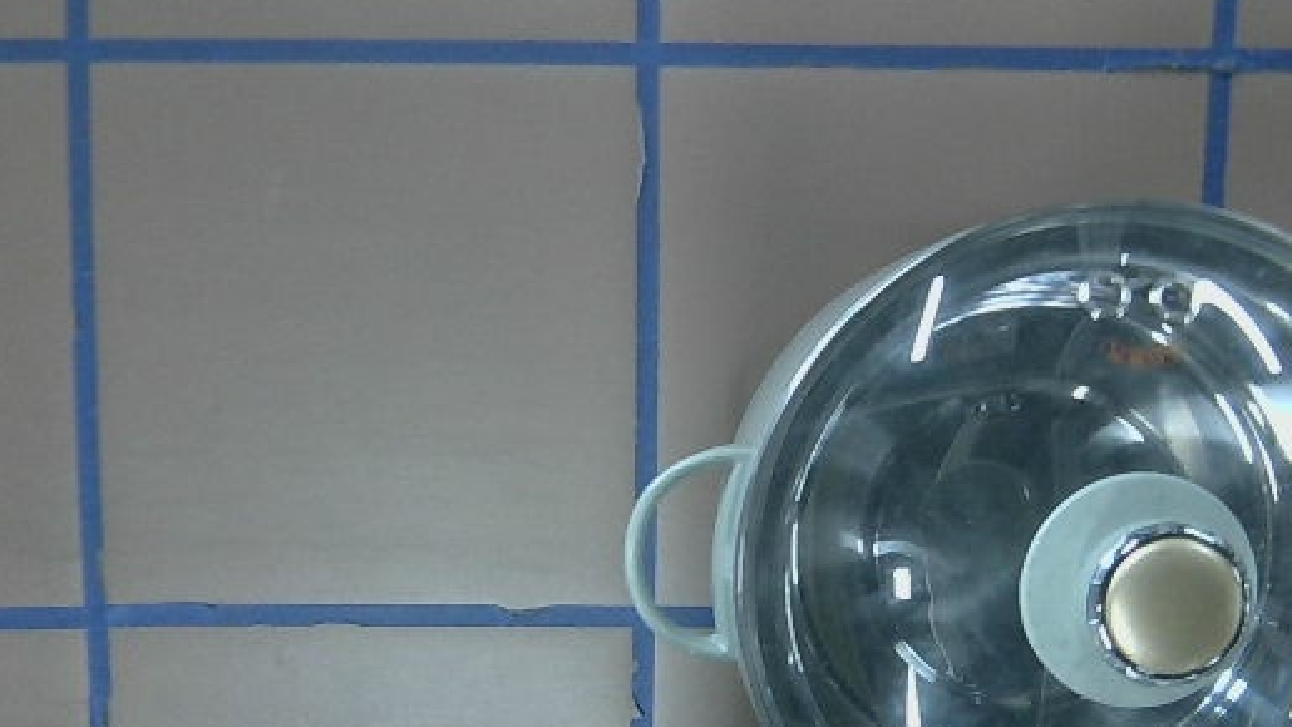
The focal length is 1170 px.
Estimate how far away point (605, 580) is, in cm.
50.2
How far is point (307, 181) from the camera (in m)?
0.48
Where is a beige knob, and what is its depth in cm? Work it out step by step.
Pixel: (1175, 597)
Endpoints: (1105, 606), (1243, 606)
Span in pixels = 1243 - 1105 = 138 px
Physical span: about 3.7 cm
Depth = focal length * physical span / span in pixels = 1170 * 3.7 / 138 = 31.4 cm
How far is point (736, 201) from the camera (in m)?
0.49
